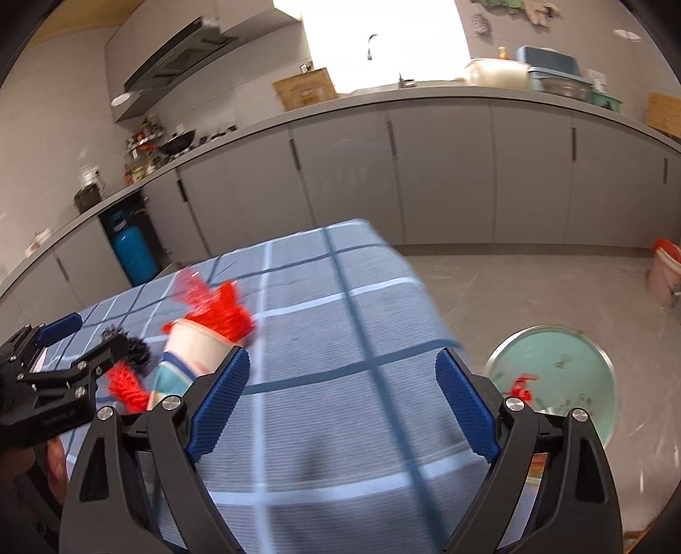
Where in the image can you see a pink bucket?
(664, 273)

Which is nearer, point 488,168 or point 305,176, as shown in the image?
point 488,168

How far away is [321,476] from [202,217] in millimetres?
1609

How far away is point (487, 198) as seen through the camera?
3.128 feet

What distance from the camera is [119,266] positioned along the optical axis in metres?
1.275

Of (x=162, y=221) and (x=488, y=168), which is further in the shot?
(x=162, y=221)

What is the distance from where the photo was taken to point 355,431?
0.166 meters

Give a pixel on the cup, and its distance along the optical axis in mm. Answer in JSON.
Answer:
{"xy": [192, 350], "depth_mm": 186}

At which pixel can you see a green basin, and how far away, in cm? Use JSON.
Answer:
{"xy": [558, 375], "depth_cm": 29.5}

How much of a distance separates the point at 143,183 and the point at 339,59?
4.989 ft

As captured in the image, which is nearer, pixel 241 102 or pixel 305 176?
pixel 305 176

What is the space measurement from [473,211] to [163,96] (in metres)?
2.541

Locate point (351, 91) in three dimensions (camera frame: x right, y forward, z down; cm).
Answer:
(6.2, 127.9, -113.0)

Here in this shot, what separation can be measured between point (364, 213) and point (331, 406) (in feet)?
3.472

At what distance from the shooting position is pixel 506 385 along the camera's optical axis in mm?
358

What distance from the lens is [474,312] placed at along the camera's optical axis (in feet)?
2.858

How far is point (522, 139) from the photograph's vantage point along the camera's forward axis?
2.466 feet

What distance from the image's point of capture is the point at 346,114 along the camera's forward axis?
2.986 ft

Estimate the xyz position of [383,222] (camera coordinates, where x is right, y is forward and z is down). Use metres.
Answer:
(0.193, 1.164, -0.261)

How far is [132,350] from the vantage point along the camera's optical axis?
0.759 ft
